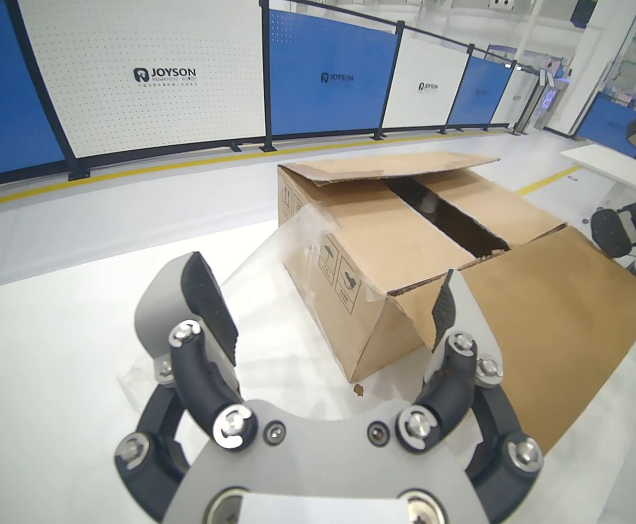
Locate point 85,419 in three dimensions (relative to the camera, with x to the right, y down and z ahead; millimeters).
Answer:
(-235, 159, 238)

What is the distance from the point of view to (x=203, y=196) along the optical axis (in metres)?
1.69

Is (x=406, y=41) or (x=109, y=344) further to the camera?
(x=406, y=41)

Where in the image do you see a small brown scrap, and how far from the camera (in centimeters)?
(358,388), 28.4 centimeters

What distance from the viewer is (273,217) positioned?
5.251 ft

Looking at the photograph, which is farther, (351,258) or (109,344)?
(109,344)

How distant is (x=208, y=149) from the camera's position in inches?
85.24

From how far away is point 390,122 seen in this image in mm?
3054

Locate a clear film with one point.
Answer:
(306, 219)

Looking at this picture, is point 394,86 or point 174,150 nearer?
point 174,150

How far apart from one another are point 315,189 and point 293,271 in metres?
0.14

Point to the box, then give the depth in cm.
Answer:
(352,275), 21.5 cm

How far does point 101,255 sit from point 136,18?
1.50 m

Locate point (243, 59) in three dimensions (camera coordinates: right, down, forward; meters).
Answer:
(-0.588, -1.592, 1.864)

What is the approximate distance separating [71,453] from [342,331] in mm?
285

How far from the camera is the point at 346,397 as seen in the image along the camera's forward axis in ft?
0.91

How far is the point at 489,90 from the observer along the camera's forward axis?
3607 millimetres

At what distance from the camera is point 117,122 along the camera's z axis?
1.69m

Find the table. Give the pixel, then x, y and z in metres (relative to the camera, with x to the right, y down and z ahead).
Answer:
[69, 321], at (-0.321, 0.077, 0.310)

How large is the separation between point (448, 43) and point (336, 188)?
397.9 cm

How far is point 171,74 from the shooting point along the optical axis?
1694mm
